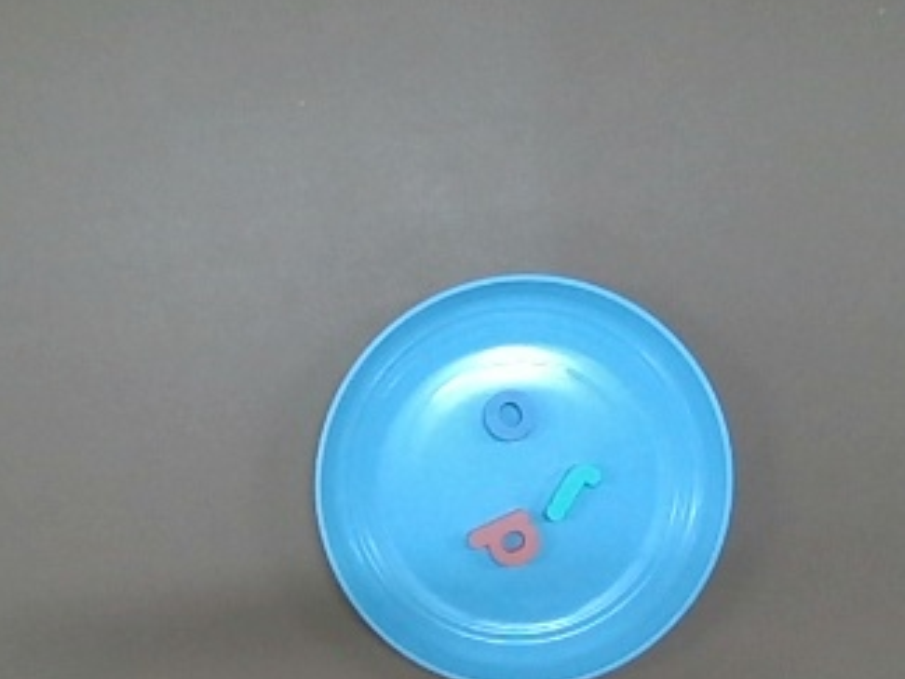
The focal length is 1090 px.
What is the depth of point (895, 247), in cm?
52.7
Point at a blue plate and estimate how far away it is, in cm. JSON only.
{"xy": [523, 459], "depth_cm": 52.8}
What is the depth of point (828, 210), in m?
0.524
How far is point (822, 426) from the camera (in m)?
0.535
